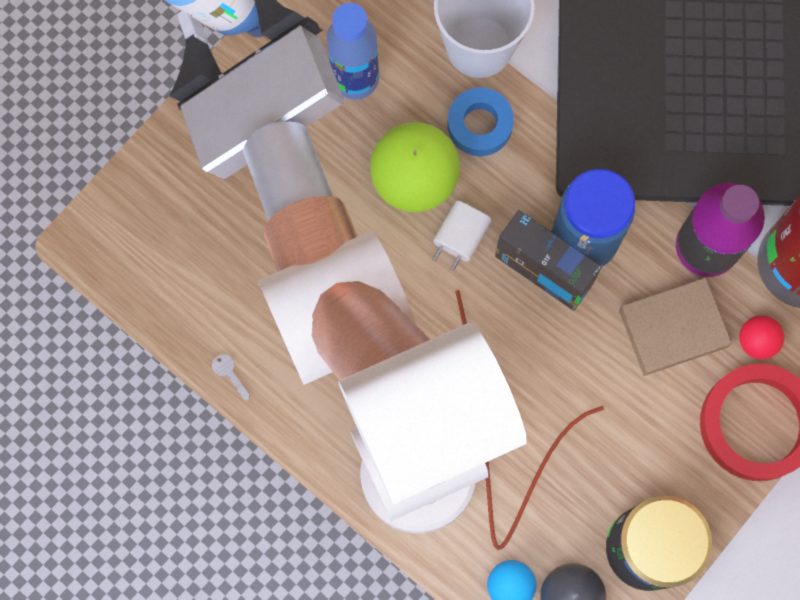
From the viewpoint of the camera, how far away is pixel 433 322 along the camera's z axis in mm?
1370

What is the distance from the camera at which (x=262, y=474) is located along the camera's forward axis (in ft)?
6.55

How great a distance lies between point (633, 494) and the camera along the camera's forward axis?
133.4 centimetres

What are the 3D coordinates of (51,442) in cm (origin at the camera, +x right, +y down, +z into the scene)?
(-46.8, 19.1, 200.7)

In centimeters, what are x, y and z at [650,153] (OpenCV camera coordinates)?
(23.3, -13.6, 139.1)

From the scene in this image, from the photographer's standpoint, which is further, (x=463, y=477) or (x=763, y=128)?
(x=763, y=128)

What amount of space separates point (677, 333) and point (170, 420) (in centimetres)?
88.0

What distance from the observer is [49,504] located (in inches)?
78.31

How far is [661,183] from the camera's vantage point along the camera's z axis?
4.543 feet

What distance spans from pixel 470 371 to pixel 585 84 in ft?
2.11

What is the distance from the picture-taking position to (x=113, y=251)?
54.62 inches

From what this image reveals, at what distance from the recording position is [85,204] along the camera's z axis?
1397mm

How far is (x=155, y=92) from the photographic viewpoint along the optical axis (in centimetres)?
211.5

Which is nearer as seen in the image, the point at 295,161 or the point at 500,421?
the point at 500,421

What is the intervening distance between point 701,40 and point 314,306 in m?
0.62

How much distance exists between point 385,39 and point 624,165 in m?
0.26

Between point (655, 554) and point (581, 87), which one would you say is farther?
point (581, 87)
